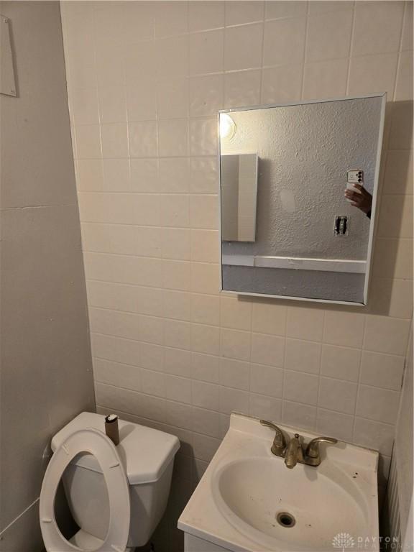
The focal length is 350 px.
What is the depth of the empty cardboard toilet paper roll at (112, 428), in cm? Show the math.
Edge pixels: (113, 414), (115, 445)
True size ~ 10.7 cm
Size in pixels = sqrt((115 - 113)**2 + (445 - 414)**2) = 31 px
Depth = focal length * true size / size in pixels = 350 * 10.7 / 31 = 120.8 cm
